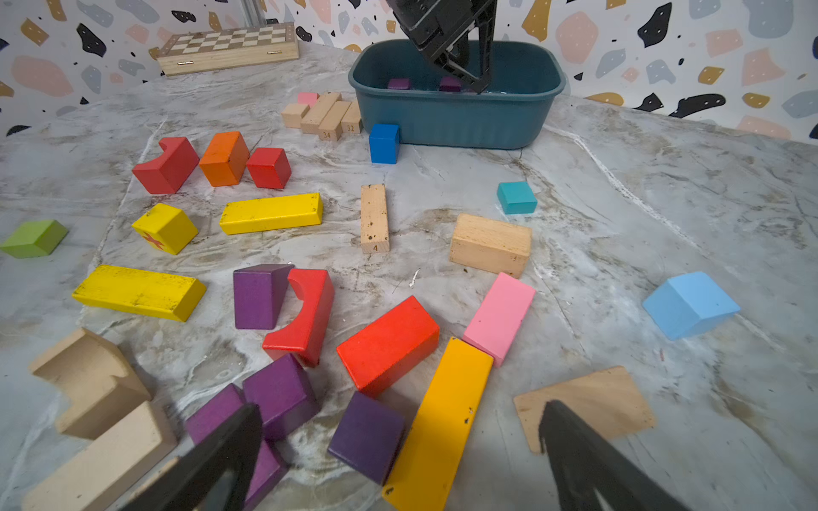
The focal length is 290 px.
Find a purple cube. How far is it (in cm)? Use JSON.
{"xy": [364, 442], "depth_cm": 14.4}
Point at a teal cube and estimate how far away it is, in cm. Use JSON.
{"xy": [518, 201], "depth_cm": 27.1}
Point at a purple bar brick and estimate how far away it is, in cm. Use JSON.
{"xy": [217, 410], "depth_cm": 16.8}
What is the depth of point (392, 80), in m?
0.402
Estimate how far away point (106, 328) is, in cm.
21.9
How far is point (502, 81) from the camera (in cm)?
41.1
